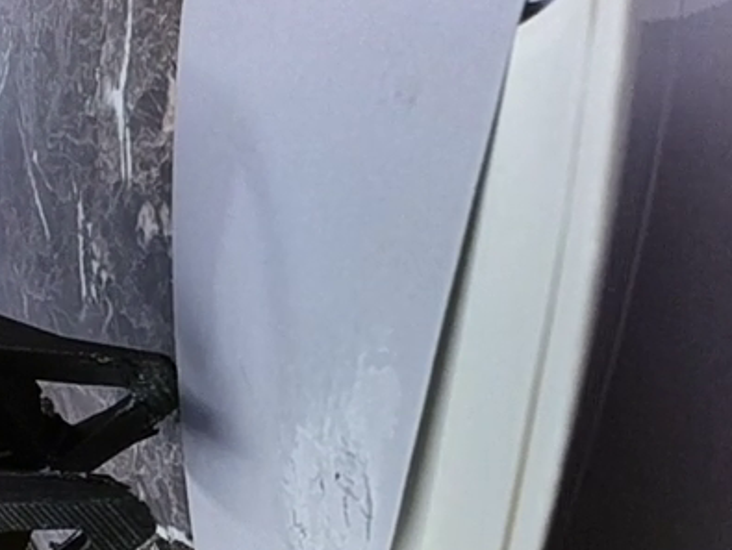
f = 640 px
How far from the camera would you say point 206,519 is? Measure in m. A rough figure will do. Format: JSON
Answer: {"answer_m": 0.17}
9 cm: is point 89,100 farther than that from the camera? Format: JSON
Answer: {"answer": true}
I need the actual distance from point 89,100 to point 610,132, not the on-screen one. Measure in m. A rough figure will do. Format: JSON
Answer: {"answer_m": 0.19}
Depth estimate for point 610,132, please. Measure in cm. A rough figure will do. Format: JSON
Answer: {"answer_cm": 6}
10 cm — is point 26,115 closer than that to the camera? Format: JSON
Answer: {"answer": false}
